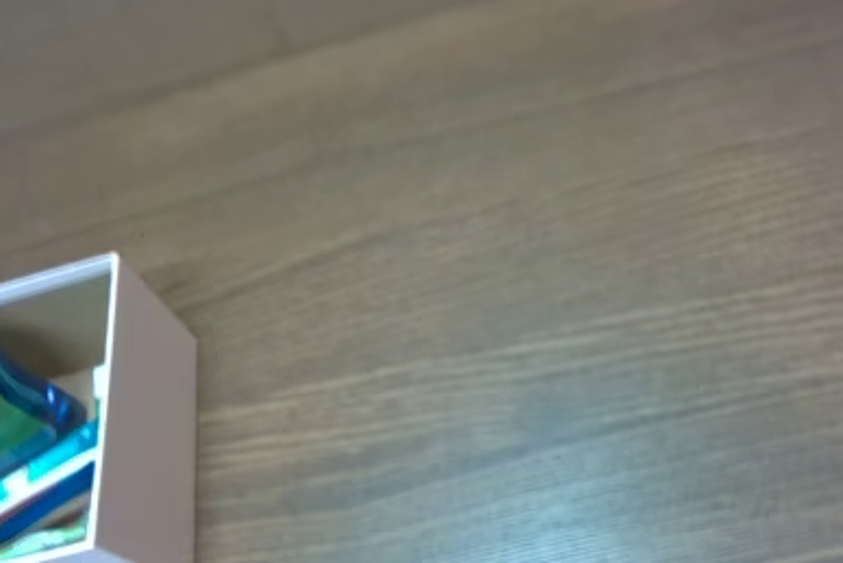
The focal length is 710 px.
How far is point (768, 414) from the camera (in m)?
0.401
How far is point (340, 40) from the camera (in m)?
0.665
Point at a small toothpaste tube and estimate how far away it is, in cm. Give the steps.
Location: (38, 496)
Endpoints: (10, 475), (42, 524)
Span in the image = √((42 − 10)² + (524 − 475)²) = 59 px
Actual span ≈ 3.8 cm
Depth = focal length × actual span ÷ span in the image = 710 × 3.8 ÷ 59 = 45.7 cm
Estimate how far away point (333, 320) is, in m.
0.502
